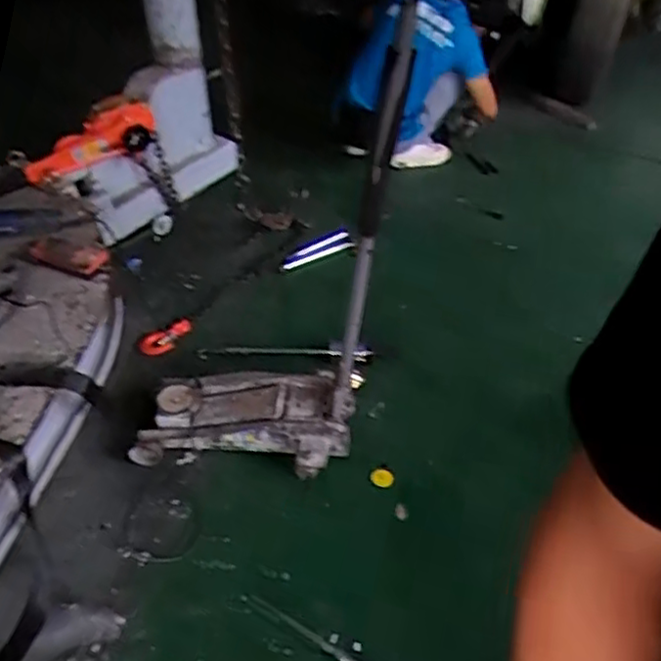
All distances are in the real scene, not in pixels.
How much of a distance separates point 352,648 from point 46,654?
24.28 inches

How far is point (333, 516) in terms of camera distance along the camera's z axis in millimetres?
1694

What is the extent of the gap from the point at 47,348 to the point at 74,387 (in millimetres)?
95

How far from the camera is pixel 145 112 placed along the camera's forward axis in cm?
183.7

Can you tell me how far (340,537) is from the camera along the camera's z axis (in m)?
1.685

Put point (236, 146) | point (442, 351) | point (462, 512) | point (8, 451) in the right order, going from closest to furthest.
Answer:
point (8, 451)
point (462, 512)
point (442, 351)
point (236, 146)

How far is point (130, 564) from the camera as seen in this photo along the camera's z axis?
1.543 metres

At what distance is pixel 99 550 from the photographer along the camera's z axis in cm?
157.9

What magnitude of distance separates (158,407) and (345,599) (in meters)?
0.652

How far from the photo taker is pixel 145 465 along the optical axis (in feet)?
5.695

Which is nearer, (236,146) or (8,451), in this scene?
(8,451)

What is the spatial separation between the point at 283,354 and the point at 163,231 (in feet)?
1.777

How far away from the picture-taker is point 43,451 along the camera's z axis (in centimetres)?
121.3

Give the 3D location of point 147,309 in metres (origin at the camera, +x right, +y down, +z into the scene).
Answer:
(-0.544, -0.062, 2.068)

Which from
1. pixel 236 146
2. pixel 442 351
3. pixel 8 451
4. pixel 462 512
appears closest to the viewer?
pixel 8 451

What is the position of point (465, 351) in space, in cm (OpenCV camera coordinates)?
(36.2, 5.6, 186.4)

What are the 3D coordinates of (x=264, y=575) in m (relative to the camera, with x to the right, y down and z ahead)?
(-0.144, 0.533, 1.517)

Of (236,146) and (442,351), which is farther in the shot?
(236,146)

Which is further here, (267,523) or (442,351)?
(442,351)

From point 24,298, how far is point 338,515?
34.17 inches

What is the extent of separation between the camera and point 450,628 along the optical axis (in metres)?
1.382

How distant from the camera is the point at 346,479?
1720 mm

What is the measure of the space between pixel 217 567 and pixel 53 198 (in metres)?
0.998
